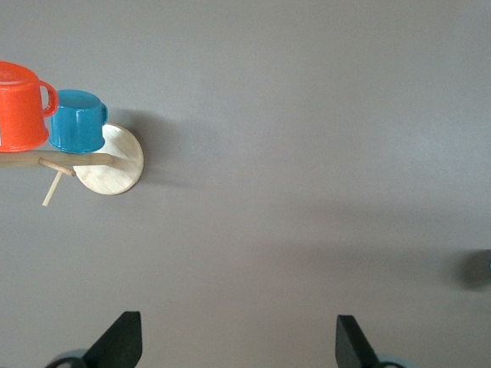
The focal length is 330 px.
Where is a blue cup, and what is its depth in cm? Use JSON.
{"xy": [78, 122], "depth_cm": 45.8}
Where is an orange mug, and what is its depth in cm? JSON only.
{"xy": [14, 115], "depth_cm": 33.1}
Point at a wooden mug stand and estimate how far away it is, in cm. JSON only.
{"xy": [109, 170], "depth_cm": 60.8}
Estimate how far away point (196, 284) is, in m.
0.65
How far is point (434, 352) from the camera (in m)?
0.66
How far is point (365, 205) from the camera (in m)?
0.62
